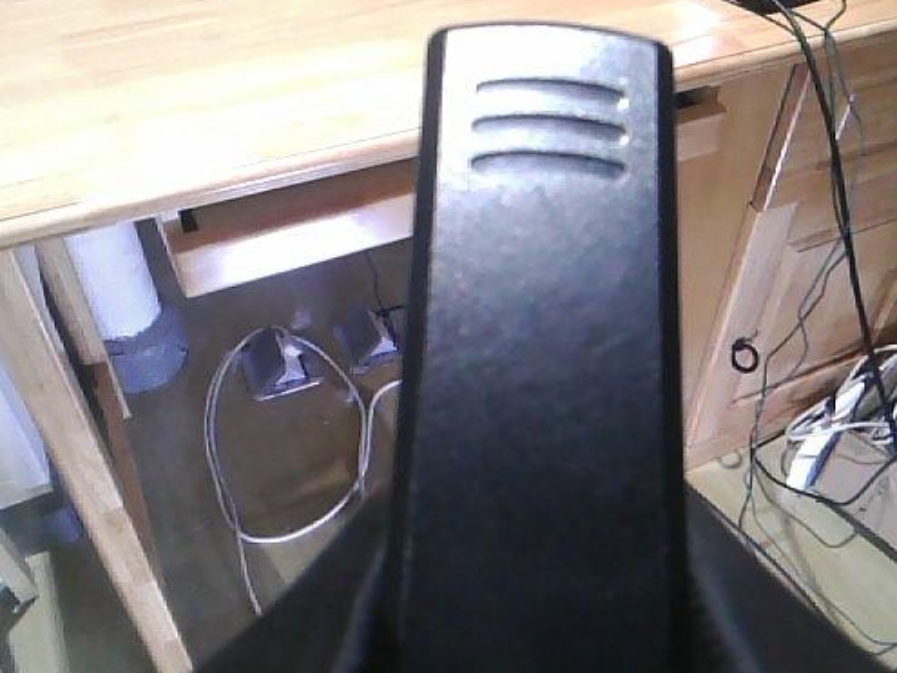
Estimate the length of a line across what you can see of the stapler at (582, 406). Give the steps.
Physical span: about 3.1 cm
Endpoints: (401, 406), (680, 406)
Apparent span = 680 - 401 = 279 px
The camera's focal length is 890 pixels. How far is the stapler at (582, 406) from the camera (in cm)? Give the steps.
Depth = focal length * physical span / apparent span = 890 * 3.1 / 279 = 9.9 cm
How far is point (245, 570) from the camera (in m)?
1.207
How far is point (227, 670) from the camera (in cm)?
7.6
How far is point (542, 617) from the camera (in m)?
0.088
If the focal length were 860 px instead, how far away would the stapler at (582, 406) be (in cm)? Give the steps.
Depth = focal length * physical span / apparent span = 860 * 3.1 / 279 = 9.6 cm
